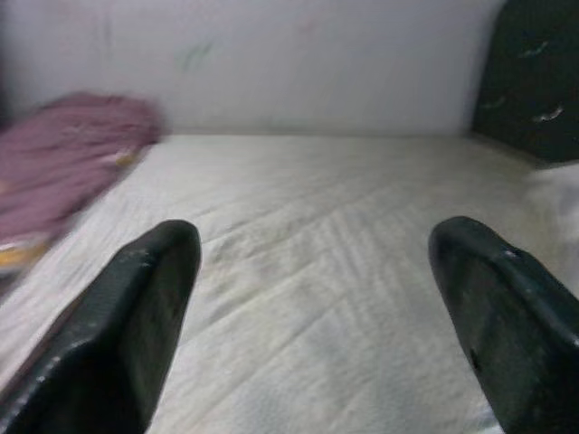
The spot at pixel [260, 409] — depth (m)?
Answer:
It's roughly 0.381 metres from the lens.
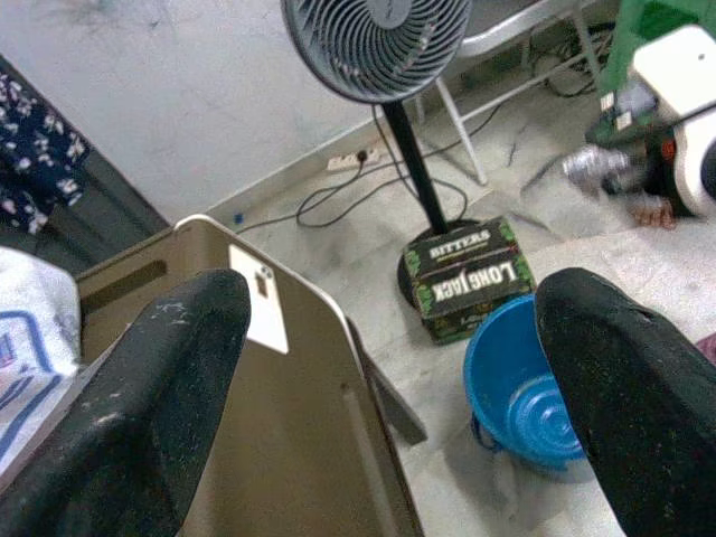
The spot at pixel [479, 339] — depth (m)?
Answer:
It's roughly 0.732 metres from the lens.
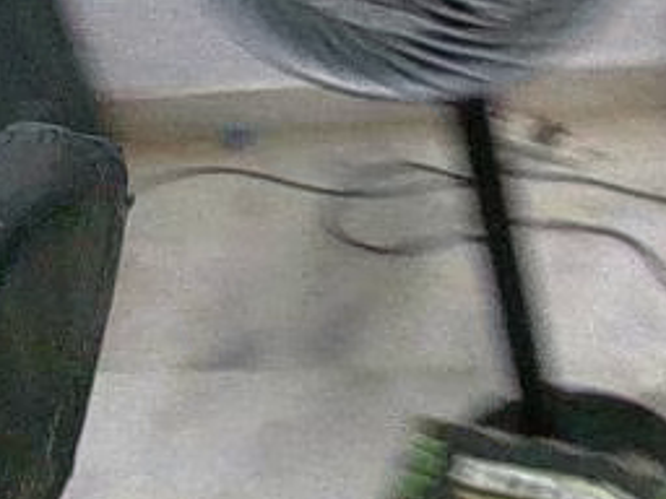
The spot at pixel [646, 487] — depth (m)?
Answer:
It's roughly 0.804 metres from the lens.
